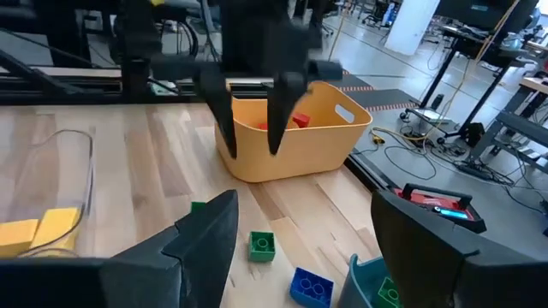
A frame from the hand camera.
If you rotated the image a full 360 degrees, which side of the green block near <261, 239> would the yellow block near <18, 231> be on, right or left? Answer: left
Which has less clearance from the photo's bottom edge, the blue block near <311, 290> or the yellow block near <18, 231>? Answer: the blue block
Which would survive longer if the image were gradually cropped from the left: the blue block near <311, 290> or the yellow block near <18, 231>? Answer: the blue block
